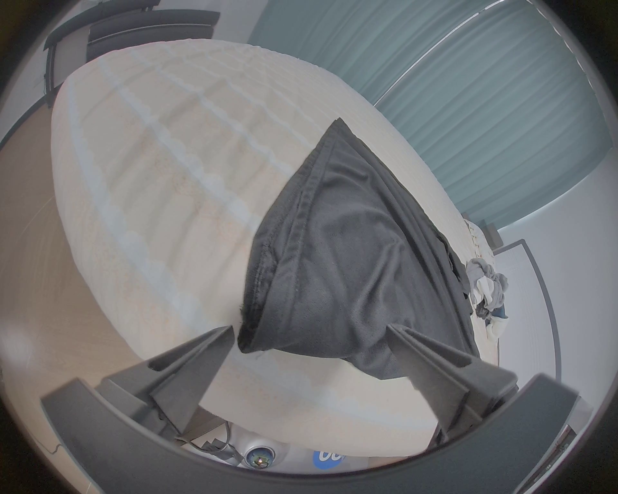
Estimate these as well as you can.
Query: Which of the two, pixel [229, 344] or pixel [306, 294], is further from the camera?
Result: Pixel [306, 294]
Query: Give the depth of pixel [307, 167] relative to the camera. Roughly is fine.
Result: About 0.18 m
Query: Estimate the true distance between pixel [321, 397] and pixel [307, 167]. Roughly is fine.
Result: About 0.22 m
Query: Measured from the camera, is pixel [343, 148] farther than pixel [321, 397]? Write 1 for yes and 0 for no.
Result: 1
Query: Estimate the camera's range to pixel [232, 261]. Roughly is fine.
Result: About 0.11 m
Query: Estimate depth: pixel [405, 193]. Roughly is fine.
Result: About 0.32 m
